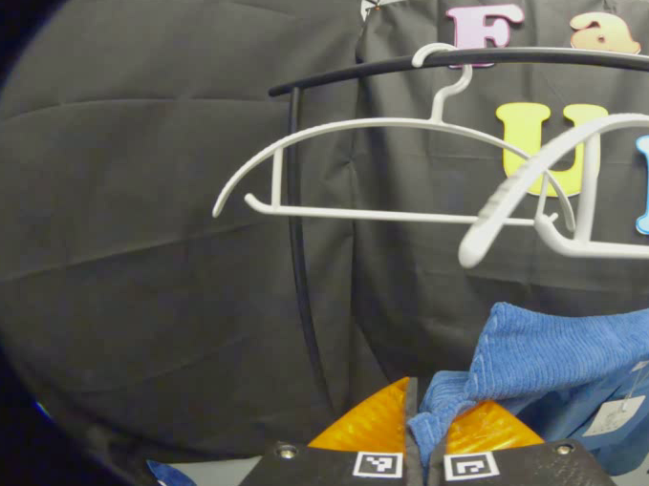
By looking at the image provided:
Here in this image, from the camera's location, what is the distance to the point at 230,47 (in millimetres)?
753

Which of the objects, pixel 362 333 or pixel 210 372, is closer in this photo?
pixel 210 372

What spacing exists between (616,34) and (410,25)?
0.818m

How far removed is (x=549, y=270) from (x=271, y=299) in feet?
2.772

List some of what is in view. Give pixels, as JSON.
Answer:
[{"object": "blue garment", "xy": [571, 346]}]

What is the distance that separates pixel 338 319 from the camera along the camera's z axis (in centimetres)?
111.7

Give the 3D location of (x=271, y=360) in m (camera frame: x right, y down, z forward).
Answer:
(-0.203, 0.444, 0.962)

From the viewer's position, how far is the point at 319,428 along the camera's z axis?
1.076 m

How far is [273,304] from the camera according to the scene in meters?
0.961

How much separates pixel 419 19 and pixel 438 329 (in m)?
1.365

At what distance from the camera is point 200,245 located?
0.801 m

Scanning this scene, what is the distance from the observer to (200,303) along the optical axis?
0.811 metres

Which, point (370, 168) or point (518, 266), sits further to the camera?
point (370, 168)

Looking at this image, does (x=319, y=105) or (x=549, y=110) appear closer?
(x=549, y=110)

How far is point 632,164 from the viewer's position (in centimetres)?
49.4

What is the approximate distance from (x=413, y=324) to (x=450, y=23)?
1299 mm

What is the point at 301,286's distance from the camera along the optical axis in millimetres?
519

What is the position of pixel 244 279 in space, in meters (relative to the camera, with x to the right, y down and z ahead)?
(-0.246, 0.123, 0.893)
